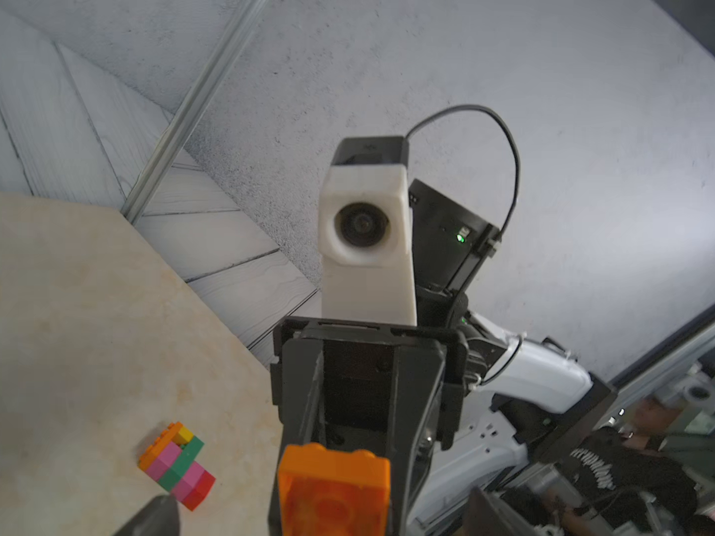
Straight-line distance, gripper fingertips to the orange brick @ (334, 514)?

0.006 m

